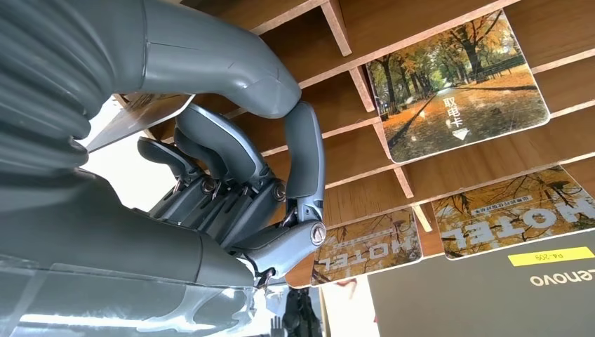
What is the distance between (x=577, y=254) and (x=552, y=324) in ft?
0.277

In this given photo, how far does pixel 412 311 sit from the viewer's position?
10.82 inches

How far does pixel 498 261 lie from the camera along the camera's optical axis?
0.294m

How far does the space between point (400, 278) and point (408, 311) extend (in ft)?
0.114

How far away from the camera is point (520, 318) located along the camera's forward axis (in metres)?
0.250

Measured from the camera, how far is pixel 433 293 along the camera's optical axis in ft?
0.929

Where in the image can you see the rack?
[365,169]

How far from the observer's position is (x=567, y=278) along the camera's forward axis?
0.268 m

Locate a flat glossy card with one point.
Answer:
(143, 116)

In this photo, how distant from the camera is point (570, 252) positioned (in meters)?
0.286

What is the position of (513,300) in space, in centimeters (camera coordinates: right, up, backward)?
(19.1, -11.2, -26.3)

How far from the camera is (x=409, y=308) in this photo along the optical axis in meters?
0.278

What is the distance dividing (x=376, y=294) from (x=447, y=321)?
64 mm

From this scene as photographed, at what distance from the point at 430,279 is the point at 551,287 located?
0.099 metres

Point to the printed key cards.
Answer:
[457, 84]

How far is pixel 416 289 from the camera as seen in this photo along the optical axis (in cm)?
29.0

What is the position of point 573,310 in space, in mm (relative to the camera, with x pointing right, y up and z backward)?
(228, -114, -247)
